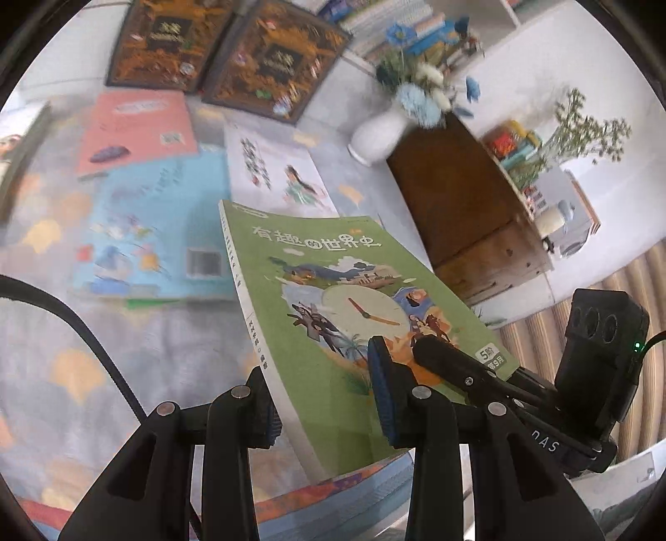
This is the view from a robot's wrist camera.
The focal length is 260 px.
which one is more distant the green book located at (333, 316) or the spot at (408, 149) spot at (408, 149)
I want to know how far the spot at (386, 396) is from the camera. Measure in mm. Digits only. 80
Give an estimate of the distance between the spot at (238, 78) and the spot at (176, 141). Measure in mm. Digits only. 189
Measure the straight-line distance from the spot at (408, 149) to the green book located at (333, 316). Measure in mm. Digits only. 598
